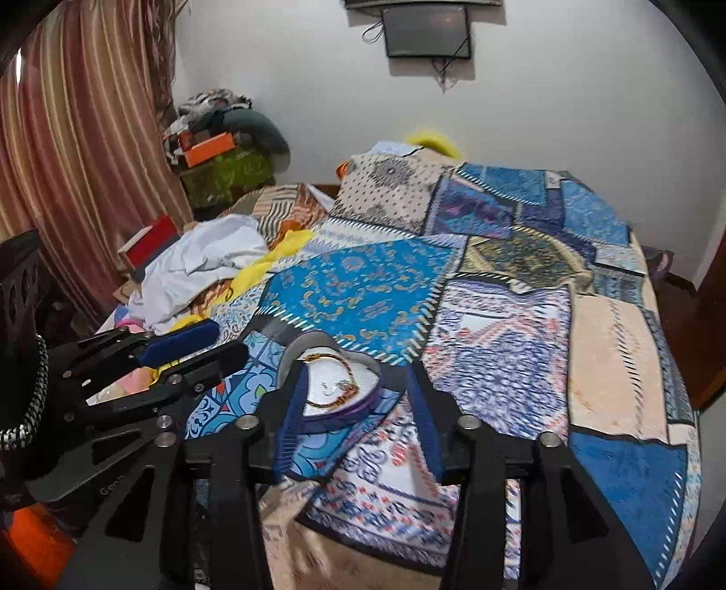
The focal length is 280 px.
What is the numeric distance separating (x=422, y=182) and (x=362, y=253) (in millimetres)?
300

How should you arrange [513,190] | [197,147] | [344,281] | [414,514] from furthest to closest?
[197,147]
[513,190]
[344,281]
[414,514]

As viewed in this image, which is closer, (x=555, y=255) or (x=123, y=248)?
(x=555, y=255)

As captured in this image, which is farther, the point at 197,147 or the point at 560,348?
the point at 197,147

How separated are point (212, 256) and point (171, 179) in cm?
119.0

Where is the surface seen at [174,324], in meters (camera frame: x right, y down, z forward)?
(-0.453, 0.060, 0.602)

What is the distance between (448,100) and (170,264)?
1.374 meters

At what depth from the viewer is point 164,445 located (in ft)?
0.200

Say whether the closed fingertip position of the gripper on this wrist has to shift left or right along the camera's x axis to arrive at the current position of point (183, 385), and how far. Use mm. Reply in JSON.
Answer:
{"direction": "left", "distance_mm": 79}

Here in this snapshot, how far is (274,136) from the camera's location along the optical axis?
1410 mm

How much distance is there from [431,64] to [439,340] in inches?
53.34

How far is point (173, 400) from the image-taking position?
0.097m

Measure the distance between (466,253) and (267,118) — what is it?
1.489 m

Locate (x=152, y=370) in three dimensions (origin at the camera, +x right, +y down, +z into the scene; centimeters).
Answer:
(-47.4, 16.5, 52.1)

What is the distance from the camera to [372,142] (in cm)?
136.9

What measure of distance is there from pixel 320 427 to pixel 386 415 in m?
0.060

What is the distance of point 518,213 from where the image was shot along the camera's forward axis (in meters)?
0.560

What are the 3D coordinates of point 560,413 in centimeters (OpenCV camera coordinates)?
(17.4, 9.6, 17.5)

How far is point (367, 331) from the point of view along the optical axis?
320mm

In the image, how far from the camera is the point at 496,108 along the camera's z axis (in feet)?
3.198

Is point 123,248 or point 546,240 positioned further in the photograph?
point 123,248

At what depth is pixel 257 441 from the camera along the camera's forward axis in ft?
0.237

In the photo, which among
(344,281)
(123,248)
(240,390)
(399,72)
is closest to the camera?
(240,390)

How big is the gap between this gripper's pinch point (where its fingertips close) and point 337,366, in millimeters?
140

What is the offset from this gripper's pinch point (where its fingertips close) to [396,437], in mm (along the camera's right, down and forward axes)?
(31, 66, 61)

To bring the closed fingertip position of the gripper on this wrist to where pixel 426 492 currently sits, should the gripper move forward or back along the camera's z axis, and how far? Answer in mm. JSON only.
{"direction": "forward", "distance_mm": 26}

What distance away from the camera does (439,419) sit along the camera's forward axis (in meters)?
0.081
